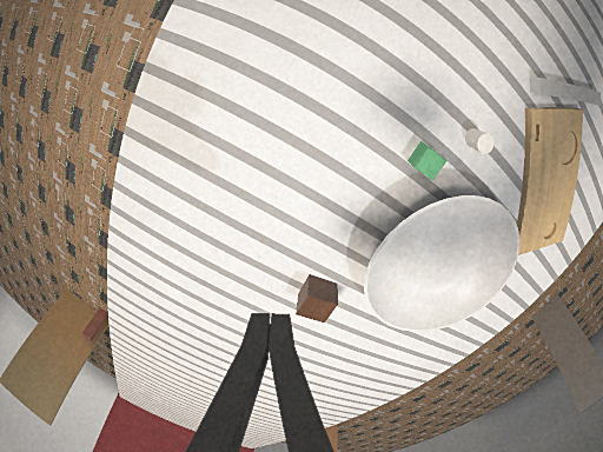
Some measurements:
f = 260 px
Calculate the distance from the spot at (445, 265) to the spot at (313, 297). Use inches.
5.4 in.
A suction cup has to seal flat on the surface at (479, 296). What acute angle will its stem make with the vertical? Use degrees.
51 deg.
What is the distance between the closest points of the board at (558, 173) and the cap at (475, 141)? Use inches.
2.1 in.
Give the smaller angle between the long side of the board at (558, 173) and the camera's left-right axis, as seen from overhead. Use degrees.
75 deg.
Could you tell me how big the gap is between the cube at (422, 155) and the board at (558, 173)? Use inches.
3.8 in.
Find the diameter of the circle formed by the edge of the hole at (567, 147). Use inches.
1.4 in.
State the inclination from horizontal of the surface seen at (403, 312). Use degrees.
47 deg.
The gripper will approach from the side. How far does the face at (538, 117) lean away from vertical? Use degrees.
90 deg.
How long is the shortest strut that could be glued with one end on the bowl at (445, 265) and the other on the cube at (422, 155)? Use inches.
0.6 in.
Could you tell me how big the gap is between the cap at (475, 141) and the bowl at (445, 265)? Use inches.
1.3 in.
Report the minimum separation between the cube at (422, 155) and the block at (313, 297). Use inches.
5.4 in.
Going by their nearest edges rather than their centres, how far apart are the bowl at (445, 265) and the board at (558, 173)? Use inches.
1.2 in.
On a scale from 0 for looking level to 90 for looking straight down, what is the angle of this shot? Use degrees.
59 deg.
